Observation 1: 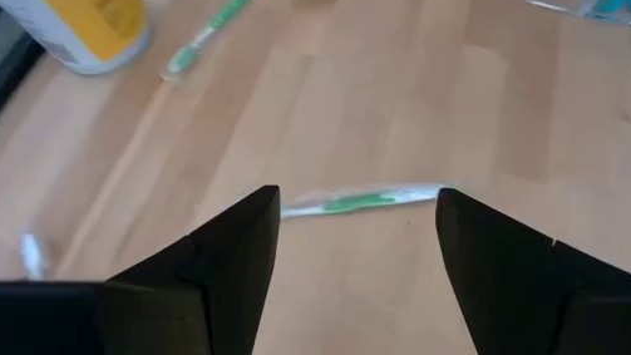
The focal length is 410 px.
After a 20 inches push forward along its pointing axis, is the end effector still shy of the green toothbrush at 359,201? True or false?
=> False
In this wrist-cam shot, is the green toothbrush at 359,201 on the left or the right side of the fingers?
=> For the green toothbrush at 359,201, it's right.
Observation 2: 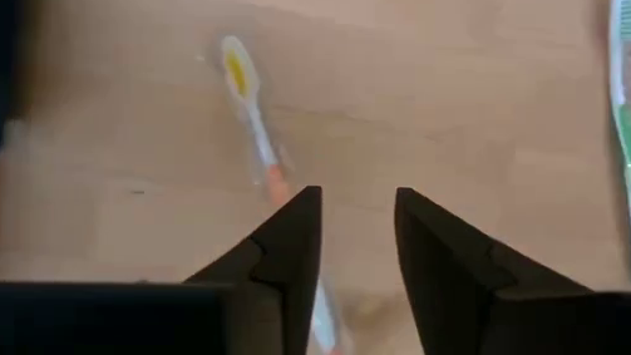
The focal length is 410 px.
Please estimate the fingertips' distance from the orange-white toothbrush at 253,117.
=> approx 4.2 inches
